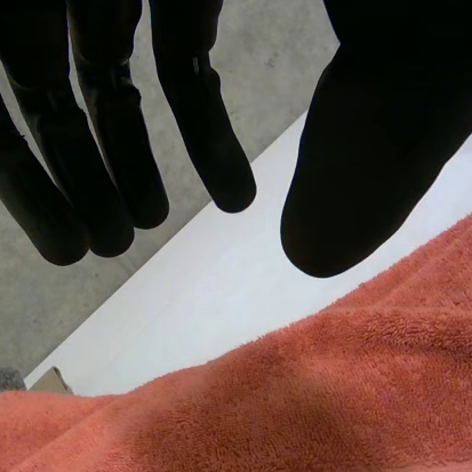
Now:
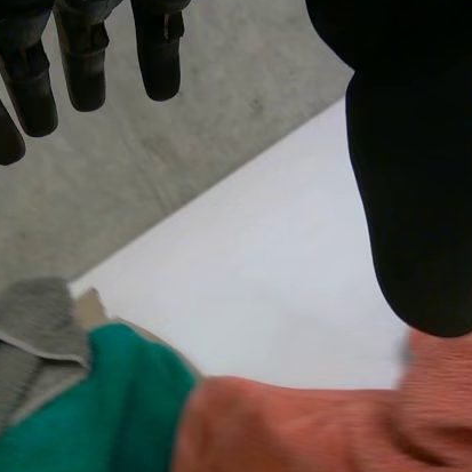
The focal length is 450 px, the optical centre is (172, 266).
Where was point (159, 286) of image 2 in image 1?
[125, 352]
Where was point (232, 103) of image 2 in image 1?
[176, 152]
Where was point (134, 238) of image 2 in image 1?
[99, 304]
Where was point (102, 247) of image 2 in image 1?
[67, 319]
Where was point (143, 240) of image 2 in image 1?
[108, 305]
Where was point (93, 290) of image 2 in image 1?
[54, 370]
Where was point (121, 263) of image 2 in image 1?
[88, 333]
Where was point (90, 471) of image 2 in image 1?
out of view
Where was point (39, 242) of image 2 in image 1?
out of view
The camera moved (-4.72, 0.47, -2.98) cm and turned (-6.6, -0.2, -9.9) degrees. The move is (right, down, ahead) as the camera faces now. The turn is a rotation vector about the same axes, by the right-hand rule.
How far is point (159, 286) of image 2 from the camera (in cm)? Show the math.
In image 1: (125, 352)
Lens distortion: small
Without the rotation = (125, 352) rotated by (6.6, 0.2, 9.9) degrees = (118, 290)
Shift in x = 118 − 159 = -41 px
Pixels from centre = 118 − 172 = -54 px
Depth = (focal length × move right − pixels from centre × move ahead) ÷ shift = (450 × (-4.72) − (-54) × (-2.98)) ÷ (-41) = (-2124 − 160.92) ÷ (-41) = -2284.92 ÷ (-41) = 55.7 cm
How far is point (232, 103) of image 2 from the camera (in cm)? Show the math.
In image 1: (176, 152)
Lens distortion: small
Without the rotation = (176, 152) rotated by (6.6, 0.2, 9.9) degrees = (203, 98)
Shift in x = 203 − 232 = -29 px
Pixels from centre = 203 − 172 = 31 px
Depth = (focal length × move right − pixels from centre × move ahead) ÷ shift = (450 × (-4.72) − 31 × (-2.98)) ÷ (-29) = (-2124 − (-92.38)) ÷ (-29) = -2031.62 ÷ (-29) = 70.1 cm
